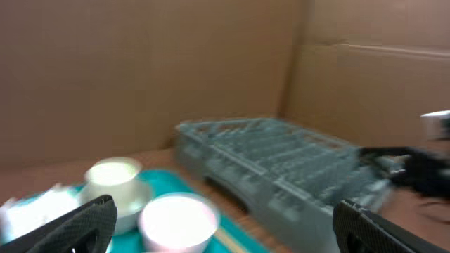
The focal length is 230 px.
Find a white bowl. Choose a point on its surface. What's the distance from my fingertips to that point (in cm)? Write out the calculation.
Where the fingertips would meet: pixel (223, 207), depth: about 9.5 cm
White bowl: pixel (178, 221), depth: about 39.7 cm
Forward = object depth - fingertip depth = 39.7 - 9.5 = 30.2 cm
Right of the fingertips: about -8.1 cm
Down from the fingertips: about 13.1 cm
Distance = sqrt(forward^2 + right^2 + down^2) = sqrt(30.2^2 + (-8.1)^2 + 13.1^2) = 33.9 cm
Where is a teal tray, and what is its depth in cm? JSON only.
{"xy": [166, 183], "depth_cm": 53.2}
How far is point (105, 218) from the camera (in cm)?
8.7
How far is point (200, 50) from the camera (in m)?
0.702
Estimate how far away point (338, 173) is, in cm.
60.3
